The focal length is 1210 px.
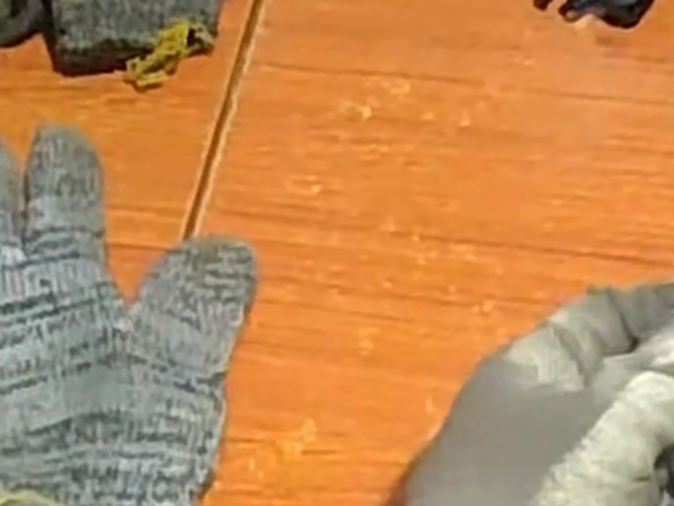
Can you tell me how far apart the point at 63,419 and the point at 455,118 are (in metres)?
0.200

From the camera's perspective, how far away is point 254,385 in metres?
0.413

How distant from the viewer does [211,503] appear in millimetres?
387

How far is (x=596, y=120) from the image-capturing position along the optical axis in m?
0.490

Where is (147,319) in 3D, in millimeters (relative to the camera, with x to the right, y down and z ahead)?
(-65, 23, 411)

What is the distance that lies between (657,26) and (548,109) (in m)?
0.069

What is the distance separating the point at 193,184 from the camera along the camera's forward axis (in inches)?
18.53

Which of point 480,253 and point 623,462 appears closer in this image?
point 623,462

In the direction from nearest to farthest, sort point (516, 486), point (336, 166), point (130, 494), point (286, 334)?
point (516, 486) < point (130, 494) < point (286, 334) < point (336, 166)

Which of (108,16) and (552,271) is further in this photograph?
(108,16)

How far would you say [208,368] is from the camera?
40.8 centimetres

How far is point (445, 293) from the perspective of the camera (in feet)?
1.442

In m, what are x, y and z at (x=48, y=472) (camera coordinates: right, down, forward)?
(-0.093, 0.071, 0.386)

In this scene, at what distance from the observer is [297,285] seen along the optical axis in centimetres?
44.2

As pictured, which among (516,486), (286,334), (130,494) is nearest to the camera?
(516,486)

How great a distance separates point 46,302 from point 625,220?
21.6cm

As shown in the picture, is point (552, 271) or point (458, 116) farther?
point (458, 116)

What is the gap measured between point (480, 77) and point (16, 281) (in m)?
0.210

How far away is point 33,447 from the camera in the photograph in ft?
1.303

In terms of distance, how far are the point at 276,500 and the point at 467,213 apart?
13.8 cm

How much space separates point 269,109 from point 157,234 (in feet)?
0.242

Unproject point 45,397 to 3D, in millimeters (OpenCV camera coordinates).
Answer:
(-98, 48, 402)

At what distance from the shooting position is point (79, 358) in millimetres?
406
